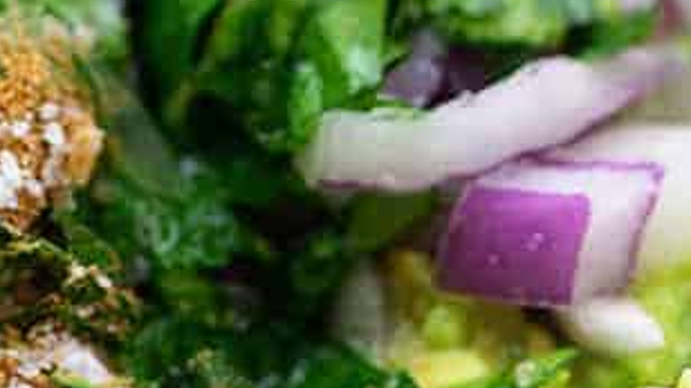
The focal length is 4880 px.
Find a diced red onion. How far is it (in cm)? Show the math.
Position in the image: (474, 124)
Endpoints: (303, 173), (662, 68)
Size in pixels = √((662 - 303)² + (173 - 68)²) = 374 px
Actual size ≈ 2.7 cm
Depth = focal length · actual size / size in pixels = 4880 · 2.7 / 374 = 35.2 cm
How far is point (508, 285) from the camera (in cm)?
34.4
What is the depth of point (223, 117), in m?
0.351
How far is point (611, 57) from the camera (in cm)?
35.8
